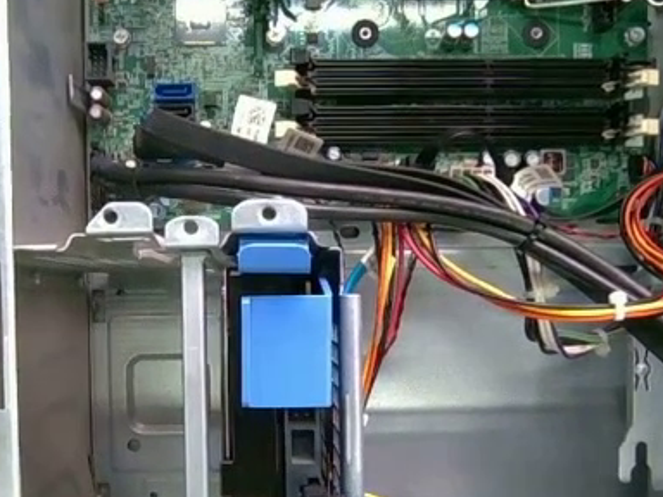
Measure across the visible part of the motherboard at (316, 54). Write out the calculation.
Actual size: about 24.2 cm
Endpoints: (88, 54), (648, 54)
Apparent size = 648 - 88 = 560 px
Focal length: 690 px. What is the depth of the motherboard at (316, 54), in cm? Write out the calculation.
Distance = focal length * actual size / apparent size = 690 * 24.2 / 560 = 29.8 cm
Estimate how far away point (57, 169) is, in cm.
24.9
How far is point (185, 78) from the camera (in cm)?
29.2
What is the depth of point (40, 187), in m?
0.23
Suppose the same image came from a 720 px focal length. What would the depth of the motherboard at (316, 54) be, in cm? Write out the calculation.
Distance = focal length * actual size / apparent size = 720 * 24.2 / 560 = 31.1 cm
